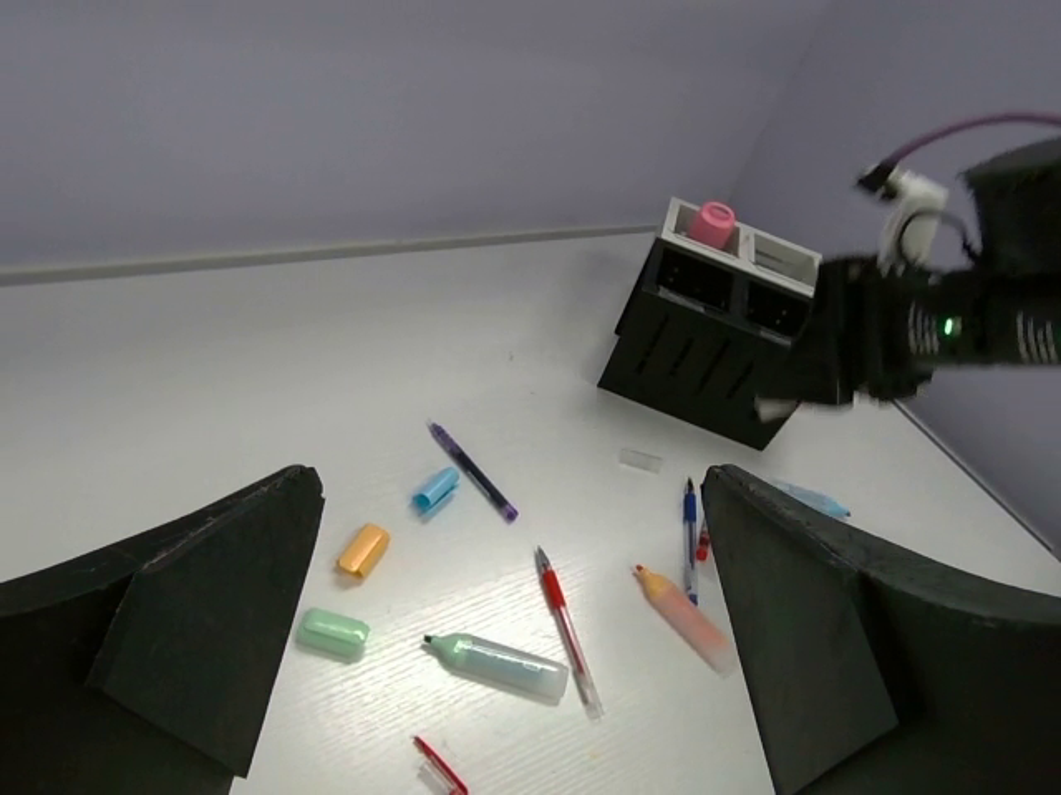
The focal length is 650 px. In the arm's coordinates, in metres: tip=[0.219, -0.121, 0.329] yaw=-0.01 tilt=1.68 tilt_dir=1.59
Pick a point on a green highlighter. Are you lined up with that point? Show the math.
Green highlighter: pixel (325, 630)
Where the gripper would land if lowered vertically: below the picture
Error right in the picture ~ -0.055 m
Error up in the picture ~ 0.101 m
Picture right, in the arm's axes = (cos(yaw), sin(yaw)) = (cos(-0.01), sin(-0.01)) = (1.000, -0.010)
Picture up, in the arm's axes = (-sin(yaw), cos(yaw)) = (0.010, 1.000)
Move = error right * picture right + error up * picture up = -0.055 * (1.000, -0.010) + 0.101 * (0.010, 1.000) = (-0.054, 0.102) m
Goal = tip + move = (0.219, -0.121) + (-0.054, 0.102) = (0.165, -0.019) m
Distance to move = sqrt((-0.054)**2 + 0.102**2) = 0.115 m
Lined up (within 0.02 m)? 0.115 >= 0.02, so no
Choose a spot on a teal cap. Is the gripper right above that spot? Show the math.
Teal cap: pixel (433, 496)
Where the gripper would land if lowered vertically: below the picture
Error right in the picture ~ 0.001 m
Error up in the picture ~ 0.218 m
Picture right, in the arm's axes = (cos(yaw), sin(yaw)) = (cos(-0.01), sin(-0.01)) = (1.000, -0.010)
Picture up, in the arm's axes = (-sin(yaw), cos(yaw)) = (0.010, 1.000)
Move = error right * picture right + error up * picture up = 0.001 * (1.000, -0.010) + 0.218 * (0.010, 1.000) = (0.003, 0.218) m
Goal = tip + move = (0.219, -0.121) + (0.003, 0.218) = (0.222, 0.097) m
Distance to move = sqrt(0.003**2 + 0.218**2) = 0.218 m
Lined up (within 0.02 m)? 0.218 >= 0.02, so no
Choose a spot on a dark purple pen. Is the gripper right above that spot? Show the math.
Dark purple pen: pixel (436, 429)
Where the gripper would land if lowered vertically: below the picture
Error right in the picture ~ -0.003 m
Error up in the picture ~ 0.299 m
Picture right, in the arm's axes = (cos(yaw), sin(yaw)) = (cos(-0.01), sin(-0.01)) = (1.000, -0.010)
Picture up, in the arm's axes = (-sin(yaw), cos(yaw)) = (0.010, 1.000)
Move = error right * picture right + error up * picture up = -0.003 * (1.000, -0.010) + 0.299 * (0.010, 1.000) = (0.000, 0.299) m
Goal = tip + move = (0.219, -0.121) + (0.000, 0.299) = (0.219, 0.178) m
Distance to move = sqrt(0.000**2 + 0.299**2) = 0.299 m
Lined up (within 0.02 m)? 0.299 >= 0.02, so no
